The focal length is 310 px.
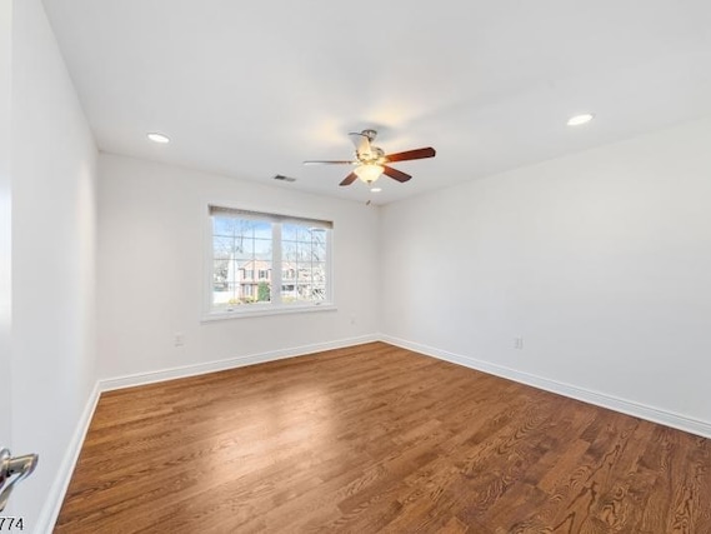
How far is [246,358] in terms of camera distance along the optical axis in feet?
13.0

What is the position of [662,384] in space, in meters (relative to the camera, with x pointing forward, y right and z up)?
(2.51, 2.49, -0.95)

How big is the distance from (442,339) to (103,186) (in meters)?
4.27

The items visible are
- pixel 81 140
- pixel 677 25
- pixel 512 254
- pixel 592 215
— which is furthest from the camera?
pixel 512 254

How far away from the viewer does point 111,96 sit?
6.94ft

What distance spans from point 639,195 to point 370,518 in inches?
125

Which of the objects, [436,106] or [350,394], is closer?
[436,106]

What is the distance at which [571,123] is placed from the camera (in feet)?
7.93

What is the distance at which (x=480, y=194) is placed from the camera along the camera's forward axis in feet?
12.6

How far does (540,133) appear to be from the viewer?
260 cm

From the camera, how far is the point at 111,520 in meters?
1.53

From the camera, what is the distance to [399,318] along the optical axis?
498 centimetres

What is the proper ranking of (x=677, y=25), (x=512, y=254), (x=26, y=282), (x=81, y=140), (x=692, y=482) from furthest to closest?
(x=512, y=254), (x=81, y=140), (x=692, y=482), (x=677, y=25), (x=26, y=282)

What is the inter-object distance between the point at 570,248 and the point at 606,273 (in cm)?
38

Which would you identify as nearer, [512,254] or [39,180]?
[39,180]

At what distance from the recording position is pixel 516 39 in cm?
158

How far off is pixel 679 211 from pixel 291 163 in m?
3.41

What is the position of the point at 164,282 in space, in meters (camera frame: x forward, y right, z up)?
(3.42, -2.09, -0.17)

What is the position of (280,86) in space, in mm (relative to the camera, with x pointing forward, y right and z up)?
(1992, -478, 1146)

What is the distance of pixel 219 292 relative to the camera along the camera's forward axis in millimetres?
3887

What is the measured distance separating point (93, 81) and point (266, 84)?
107cm

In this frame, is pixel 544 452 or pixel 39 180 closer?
pixel 39 180

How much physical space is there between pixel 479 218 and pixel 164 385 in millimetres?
4001
